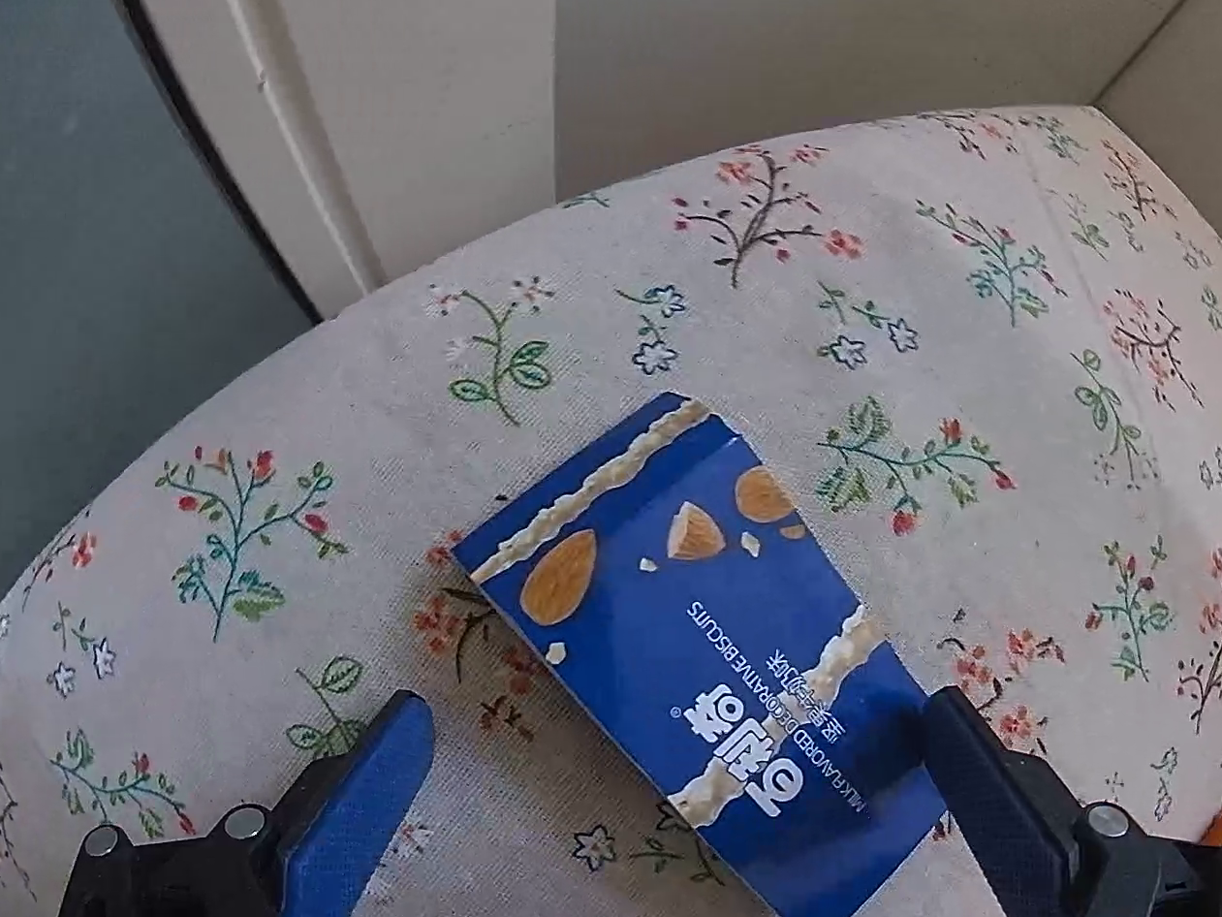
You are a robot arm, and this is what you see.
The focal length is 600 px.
[request] Estimate the small blue carton's real width, not how big it looks in the image. Answer in centimetres. Return JSON.
[reply] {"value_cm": 5.0}
